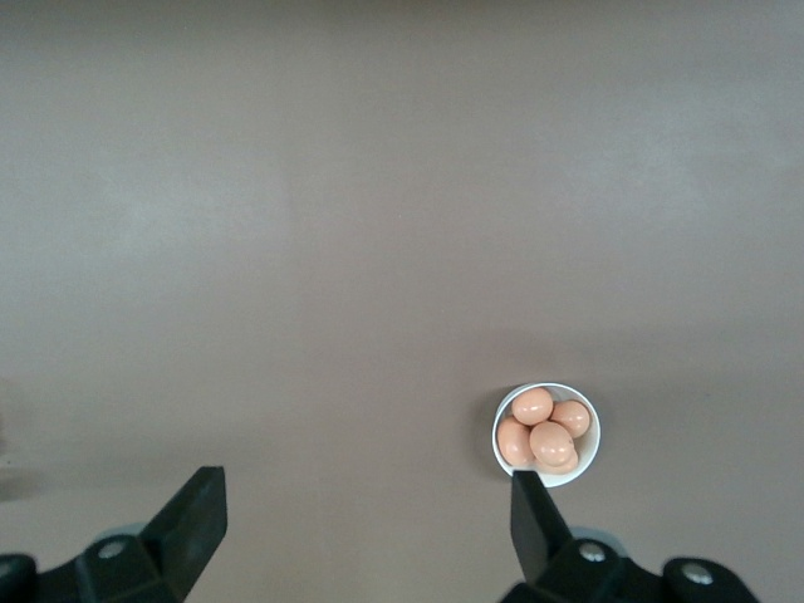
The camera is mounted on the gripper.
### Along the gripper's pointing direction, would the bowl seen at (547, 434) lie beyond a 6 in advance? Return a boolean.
true

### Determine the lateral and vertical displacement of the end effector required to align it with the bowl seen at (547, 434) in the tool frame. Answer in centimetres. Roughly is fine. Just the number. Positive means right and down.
[16, 12]

